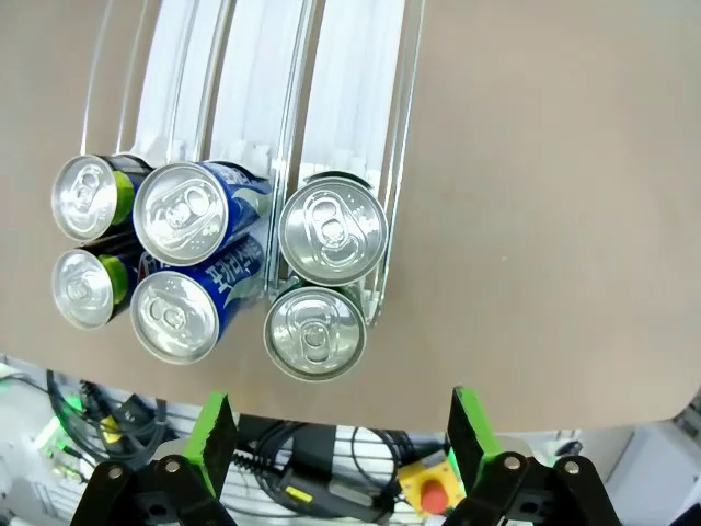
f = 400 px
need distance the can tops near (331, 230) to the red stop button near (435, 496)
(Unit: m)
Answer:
0.427 m
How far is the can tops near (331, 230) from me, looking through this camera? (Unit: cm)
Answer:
18.4 cm
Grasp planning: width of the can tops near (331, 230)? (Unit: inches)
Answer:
2.0 in
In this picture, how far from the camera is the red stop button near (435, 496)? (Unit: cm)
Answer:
45.3 cm
